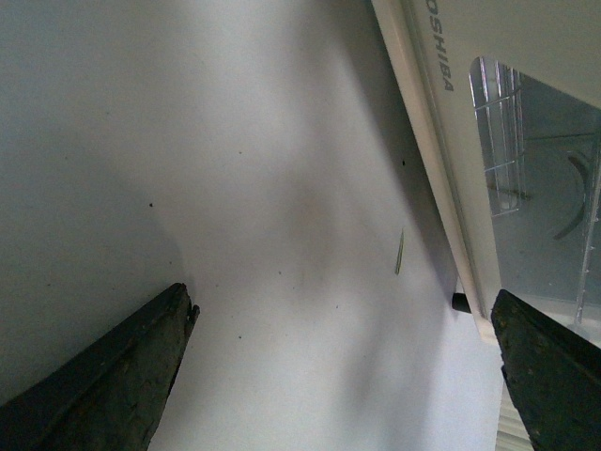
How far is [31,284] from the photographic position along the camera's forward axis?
7.5 cm

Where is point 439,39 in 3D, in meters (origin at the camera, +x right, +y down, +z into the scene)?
(0.047, -0.065, 0.126)

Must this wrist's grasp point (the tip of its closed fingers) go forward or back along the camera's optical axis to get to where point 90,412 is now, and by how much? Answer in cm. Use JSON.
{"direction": "back", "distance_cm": 4.0}

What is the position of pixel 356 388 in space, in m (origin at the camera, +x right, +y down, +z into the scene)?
(0.030, 0.084, 0.200)

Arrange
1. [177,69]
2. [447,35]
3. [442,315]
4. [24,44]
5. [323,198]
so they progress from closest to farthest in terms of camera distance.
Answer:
[24,44], [177,69], [447,35], [323,198], [442,315]

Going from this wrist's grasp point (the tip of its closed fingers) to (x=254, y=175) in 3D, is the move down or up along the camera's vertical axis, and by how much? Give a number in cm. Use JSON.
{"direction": "up", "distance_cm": 3.7}

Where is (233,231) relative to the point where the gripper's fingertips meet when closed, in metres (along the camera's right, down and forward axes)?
(-0.031, -0.018, 0.015)

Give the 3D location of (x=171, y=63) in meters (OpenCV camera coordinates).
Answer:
(-0.033, -0.044, 0.097)

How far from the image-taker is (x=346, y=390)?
18.9 cm

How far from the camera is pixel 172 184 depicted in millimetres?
99

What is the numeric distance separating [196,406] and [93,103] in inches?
3.35

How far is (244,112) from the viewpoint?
11.8cm

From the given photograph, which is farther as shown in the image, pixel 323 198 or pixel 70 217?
pixel 323 198

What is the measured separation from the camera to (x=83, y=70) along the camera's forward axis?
80 mm

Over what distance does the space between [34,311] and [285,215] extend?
8.2 cm

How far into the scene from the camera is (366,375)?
20.9 cm

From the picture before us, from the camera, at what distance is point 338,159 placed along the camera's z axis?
6.57 inches

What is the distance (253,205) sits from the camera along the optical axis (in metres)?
0.12

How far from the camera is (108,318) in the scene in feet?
0.29

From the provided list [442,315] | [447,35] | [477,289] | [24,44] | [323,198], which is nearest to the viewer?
[24,44]

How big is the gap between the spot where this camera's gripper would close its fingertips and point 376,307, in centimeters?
12.0

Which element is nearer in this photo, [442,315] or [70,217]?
[70,217]

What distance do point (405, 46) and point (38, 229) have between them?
0.13 m

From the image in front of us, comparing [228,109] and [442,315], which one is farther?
[442,315]

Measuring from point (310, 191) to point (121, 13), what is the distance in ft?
0.28

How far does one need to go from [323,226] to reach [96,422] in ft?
0.37

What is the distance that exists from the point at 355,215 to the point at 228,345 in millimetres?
93
